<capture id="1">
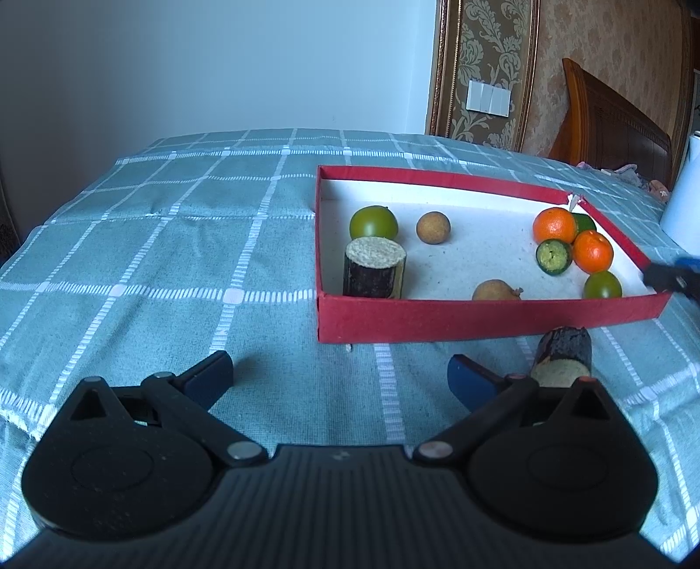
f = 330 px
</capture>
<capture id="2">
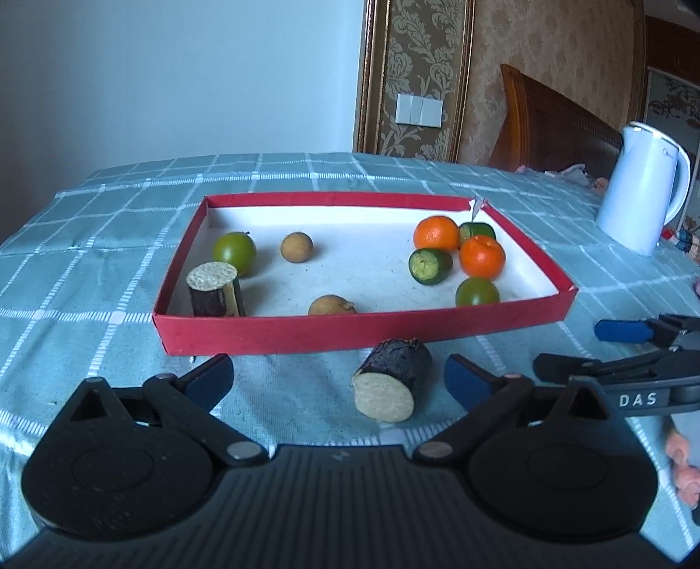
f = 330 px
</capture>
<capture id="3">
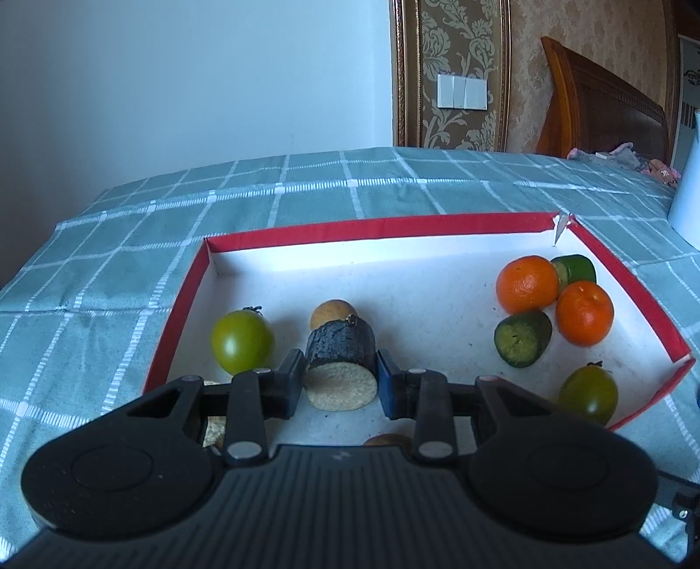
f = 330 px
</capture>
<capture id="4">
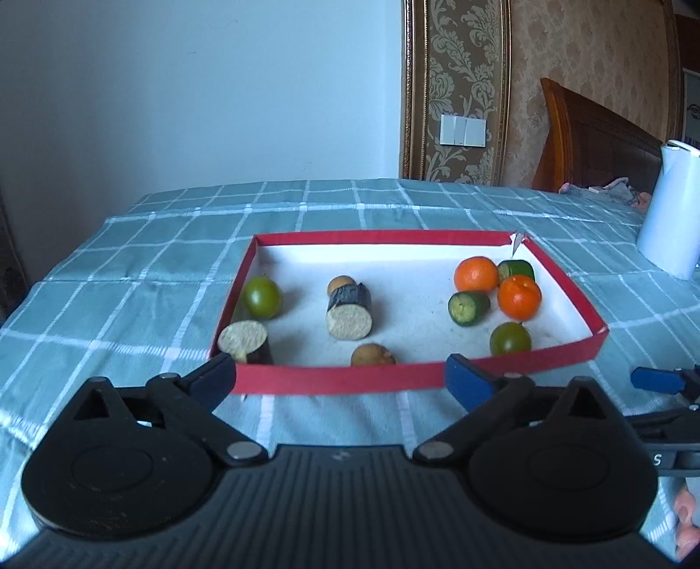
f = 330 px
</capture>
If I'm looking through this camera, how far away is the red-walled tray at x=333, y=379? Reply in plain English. Looks like 19.3 centimeters.
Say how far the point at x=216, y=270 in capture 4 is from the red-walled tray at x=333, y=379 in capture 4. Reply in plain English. 21.6 centimeters
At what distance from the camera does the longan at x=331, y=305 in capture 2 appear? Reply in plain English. Around 19.2 centimeters.
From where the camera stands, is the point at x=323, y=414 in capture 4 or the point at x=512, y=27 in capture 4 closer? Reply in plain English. The point at x=323, y=414 in capture 4 is closer to the camera.
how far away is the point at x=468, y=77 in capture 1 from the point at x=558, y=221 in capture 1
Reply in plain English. It comes to 70.8 centimeters.
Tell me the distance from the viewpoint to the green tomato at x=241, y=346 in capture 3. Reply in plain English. Roughly 15.3 centimeters from the viewpoint.
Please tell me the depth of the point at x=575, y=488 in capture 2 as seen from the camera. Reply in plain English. Estimated at 3.9 centimeters.
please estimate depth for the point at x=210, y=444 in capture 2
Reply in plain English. 6.1 centimeters or so.
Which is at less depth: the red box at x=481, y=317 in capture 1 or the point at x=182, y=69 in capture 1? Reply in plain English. It's the red box at x=481, y=317 in capture 1.
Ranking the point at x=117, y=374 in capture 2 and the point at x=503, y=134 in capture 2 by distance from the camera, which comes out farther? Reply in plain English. The point at x=503, y=134 in capture 2, I'd say.
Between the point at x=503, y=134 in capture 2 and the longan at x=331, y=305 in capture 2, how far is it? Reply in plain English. Somewhere around 118.9 centimeters.
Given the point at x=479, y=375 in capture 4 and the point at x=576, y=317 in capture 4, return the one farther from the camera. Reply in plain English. The point at x=576, y=317 in capture 4.
